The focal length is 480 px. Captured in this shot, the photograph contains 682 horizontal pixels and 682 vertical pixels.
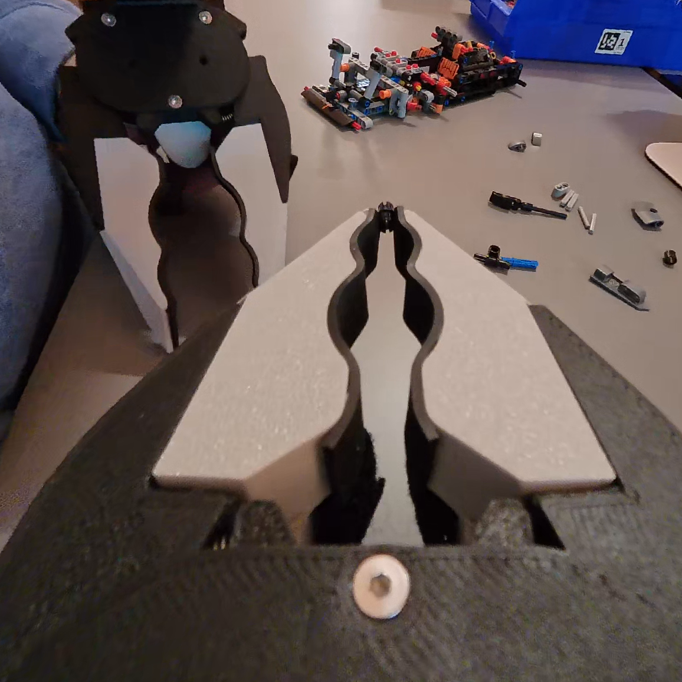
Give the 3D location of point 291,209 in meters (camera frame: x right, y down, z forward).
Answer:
(-0.033, -0.094, 0.321)

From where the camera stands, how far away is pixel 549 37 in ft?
1.672

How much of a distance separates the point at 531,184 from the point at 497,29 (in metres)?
0.316

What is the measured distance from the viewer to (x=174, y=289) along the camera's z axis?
0.271 m

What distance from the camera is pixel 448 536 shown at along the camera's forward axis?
0.648 ft

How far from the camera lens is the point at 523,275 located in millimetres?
292

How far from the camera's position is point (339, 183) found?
0.343m

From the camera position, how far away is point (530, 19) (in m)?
0.490

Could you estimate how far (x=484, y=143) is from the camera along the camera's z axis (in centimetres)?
39.3

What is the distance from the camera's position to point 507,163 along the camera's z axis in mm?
374

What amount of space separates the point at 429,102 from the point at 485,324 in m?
0.394

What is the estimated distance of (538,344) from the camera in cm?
8.4

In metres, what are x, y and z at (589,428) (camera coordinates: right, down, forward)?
(0.037, 0.012, 0.071)

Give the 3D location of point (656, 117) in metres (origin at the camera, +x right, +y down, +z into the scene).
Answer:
(0.347, -0.245, 0.454)
